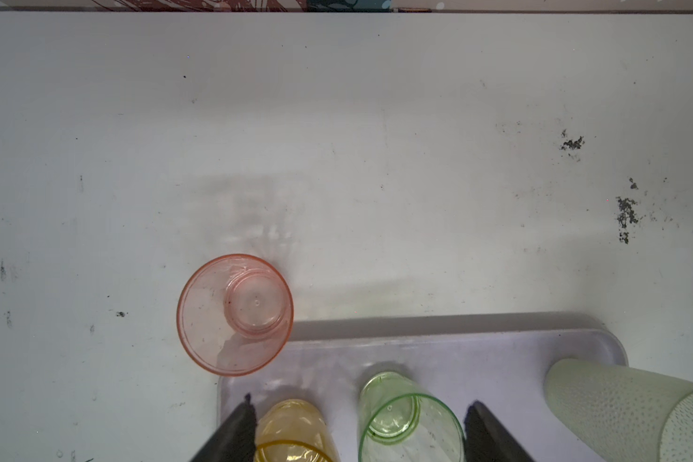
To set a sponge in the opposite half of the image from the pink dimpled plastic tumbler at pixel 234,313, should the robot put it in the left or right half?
right

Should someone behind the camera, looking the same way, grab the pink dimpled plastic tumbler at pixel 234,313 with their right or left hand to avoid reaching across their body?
left

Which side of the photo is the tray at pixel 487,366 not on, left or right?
left

